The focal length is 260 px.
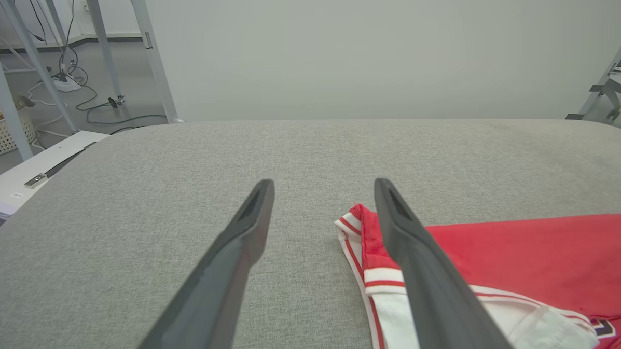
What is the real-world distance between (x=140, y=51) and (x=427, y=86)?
263.6 centimetres

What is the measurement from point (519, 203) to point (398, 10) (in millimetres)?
475

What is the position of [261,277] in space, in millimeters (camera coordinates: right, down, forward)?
(-40, 84, 206)

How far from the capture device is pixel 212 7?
0.52 metres

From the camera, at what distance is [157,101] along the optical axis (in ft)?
4.50

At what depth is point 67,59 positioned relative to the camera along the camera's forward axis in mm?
1638

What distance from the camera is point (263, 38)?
1.850 feet

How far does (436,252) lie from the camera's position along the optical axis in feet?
0.23

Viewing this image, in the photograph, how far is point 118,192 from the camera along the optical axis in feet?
0.93

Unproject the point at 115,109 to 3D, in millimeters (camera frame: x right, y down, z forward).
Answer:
(-1021, -340, 1293)

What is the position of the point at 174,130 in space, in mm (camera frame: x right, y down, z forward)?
(-221, -71, 407)

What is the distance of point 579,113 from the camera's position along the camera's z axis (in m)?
0.71

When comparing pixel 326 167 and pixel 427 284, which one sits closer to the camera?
pixel 427 284

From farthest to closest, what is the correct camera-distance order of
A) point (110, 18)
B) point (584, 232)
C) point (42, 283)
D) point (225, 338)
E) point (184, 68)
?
point (110, 18)
point (184, 68)
point (584, 232)
point (42, 283)
point (225, 338)

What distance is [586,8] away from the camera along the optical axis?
1.757ft

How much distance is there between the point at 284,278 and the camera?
0.21 metres

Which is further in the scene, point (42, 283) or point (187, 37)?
point (187, 37)

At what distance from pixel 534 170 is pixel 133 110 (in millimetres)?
1582

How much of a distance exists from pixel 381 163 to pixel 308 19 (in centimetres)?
40.3

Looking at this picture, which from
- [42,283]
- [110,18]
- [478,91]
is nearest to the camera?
[42,283]

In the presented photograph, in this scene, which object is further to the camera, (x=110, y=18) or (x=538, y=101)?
(x=110, y=18)

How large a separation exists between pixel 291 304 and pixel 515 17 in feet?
2.50

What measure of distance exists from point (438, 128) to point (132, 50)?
9.376 ft
